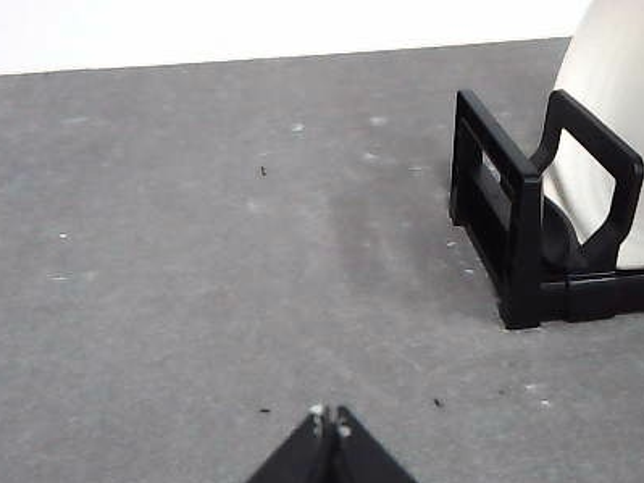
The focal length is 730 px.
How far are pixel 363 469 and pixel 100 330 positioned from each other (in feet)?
0.918

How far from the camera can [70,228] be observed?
0.451 meters

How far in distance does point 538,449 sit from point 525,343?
0.067 m

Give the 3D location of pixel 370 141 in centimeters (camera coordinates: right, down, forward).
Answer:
(3.6, -7.4, 54.9)

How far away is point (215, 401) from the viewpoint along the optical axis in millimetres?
308

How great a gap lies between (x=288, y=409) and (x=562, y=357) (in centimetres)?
12.4

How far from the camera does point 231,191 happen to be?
0.487 meters

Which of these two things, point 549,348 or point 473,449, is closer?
point 473,449

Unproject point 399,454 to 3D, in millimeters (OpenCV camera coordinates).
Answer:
(30, 82, 277)

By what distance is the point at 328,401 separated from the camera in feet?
1.002

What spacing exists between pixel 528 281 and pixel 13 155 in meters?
0.401

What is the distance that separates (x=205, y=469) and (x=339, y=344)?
0.297 ft

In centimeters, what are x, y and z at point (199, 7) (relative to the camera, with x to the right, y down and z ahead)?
(-11.9, -22.6, 72.9)

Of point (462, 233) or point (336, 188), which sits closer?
point (462, 233)

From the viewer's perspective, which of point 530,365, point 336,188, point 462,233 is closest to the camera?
point 530,365

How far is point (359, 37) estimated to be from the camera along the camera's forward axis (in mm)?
754

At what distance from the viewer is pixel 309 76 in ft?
2.265

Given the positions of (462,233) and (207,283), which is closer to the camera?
(207,283)

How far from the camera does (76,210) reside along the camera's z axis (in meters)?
0.471

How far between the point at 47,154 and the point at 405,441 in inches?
15.29

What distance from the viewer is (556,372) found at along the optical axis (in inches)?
12.37

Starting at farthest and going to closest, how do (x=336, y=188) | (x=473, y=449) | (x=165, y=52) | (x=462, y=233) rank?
(x=165, y=52)
(x=336, y=188)
(x=462, y=233)
(x=473, y=449)

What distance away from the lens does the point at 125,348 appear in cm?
34.3
